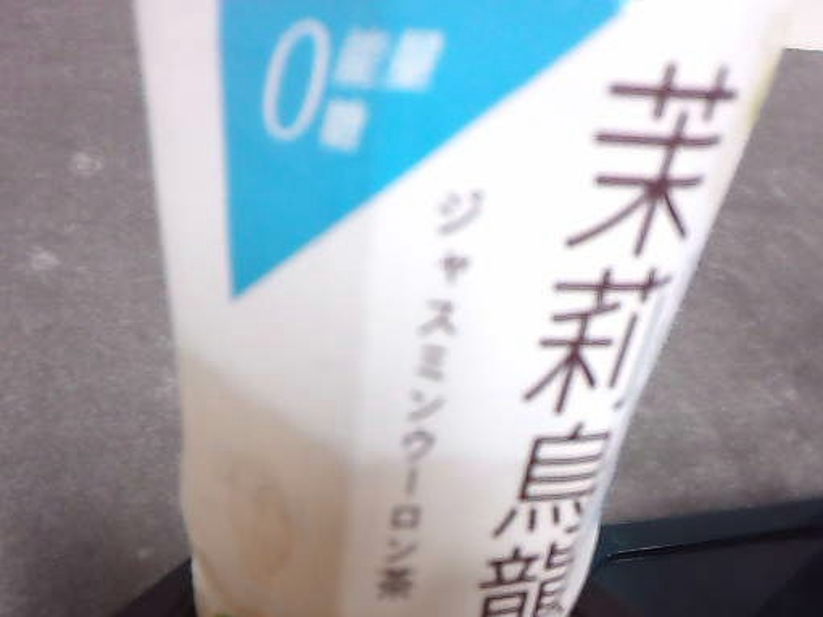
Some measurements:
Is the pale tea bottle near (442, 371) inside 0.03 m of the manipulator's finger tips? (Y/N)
N

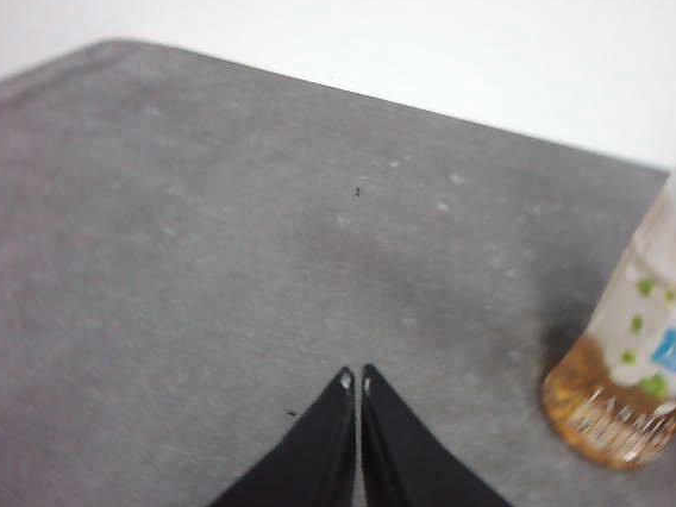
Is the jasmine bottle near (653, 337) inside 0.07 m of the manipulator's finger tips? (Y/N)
N

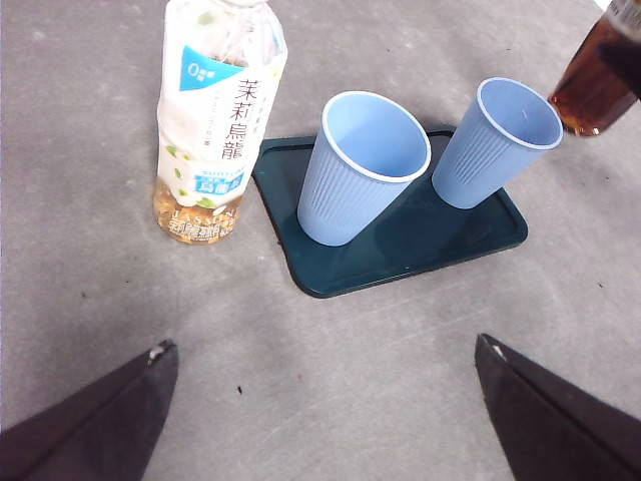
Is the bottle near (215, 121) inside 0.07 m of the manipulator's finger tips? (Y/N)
N

